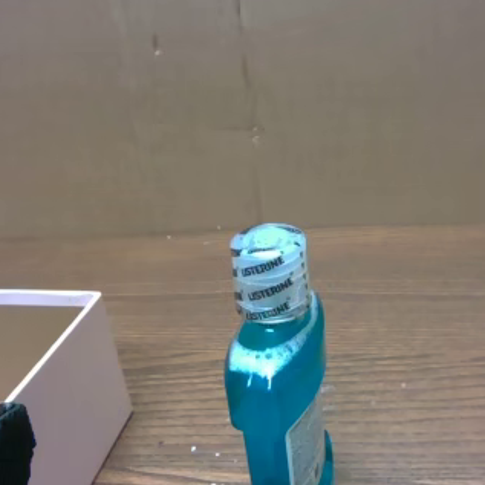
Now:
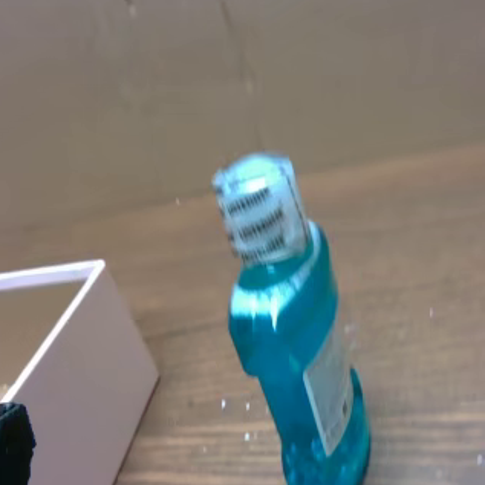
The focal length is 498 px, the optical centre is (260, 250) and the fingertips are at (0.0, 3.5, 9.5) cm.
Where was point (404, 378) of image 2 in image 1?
[371, 446]
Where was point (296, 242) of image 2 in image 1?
[298, 310]
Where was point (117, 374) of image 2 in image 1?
[95, 404]
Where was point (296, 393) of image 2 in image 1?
[275, 451]
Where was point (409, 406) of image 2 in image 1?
[373, 474]
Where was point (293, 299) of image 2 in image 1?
[288, 362]
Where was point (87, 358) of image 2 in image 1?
[72, 386]
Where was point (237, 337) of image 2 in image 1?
[231, 390]
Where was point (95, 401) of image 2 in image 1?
[71, 430]
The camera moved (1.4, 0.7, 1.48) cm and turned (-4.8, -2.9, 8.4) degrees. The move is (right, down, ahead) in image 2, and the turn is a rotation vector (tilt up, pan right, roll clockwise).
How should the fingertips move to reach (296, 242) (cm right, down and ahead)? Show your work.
Same point in image 1: (298, 310)
Lens distortion: small
With the camera's turn undone = (298, 310) rotated by (4.8, 2.9, -8.4) degrees = (328, 260)
Disparity in x = 328 - 296 = 32 px
Pixels from centre = 328 - 260 = 68 px
Depth = (focal length * move right - pixels from centre * move ahead) / disparity = (498 * 1.4 - 68 * 1.48) / 32 = (697.2 - 100.64) / 32 = 596.56 / 32 = 18.6 cm
Right of the camera = (x - centre x) * depth / focal length = (296 - 260) * 18.6 / 498 = 1.3 cm
Down from the camera = (y - centre y) * depth / focal length = (242 - 250) * 18.6 / 498 = -0.3 cm
From the fingertips = (right, down, depth) - fingertips = (1.3, -0.3, 18.6) - (0.0, 3.5, 9.5) = (1.3, -3.8, 9.1) cm
Between the fingers? no
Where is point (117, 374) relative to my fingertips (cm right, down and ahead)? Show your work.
Same point in image 1: (95, 404)
Lens distortion: small
With the camera's turn undone = (95, 404) rotated by (4.8, 2.9, -8.4) degrees = (146, 377)
Disparity in x = 146 - 117 = 29 px
Pixels from centre = 146 - 260 = -114 px
Depth = (focal length * move right - pixels from centre * move ahead) / disparity = (498 * 1.4 - (-114) * 1.48) / 29 = (697.2 - (-168.72)) / 29 = 865.92 / 29 = 29.9 cm
Right of the camera = (x - centre x) * depth / focal length = (117 - 260) * 29.9 / 498 = -8.6 cm
Down from the camera = (y - centre y) * depth / focal length = (374 - 250) * 29.9 / 498 = 7.4 cm
From the fingertips = (right, down, depth) - fingertips = (-8.6, 7.4, 29.9) - (0.0, 3.5, 9.5) = (-8.6, 3.9, 20.4) cm
Between the fingers? no
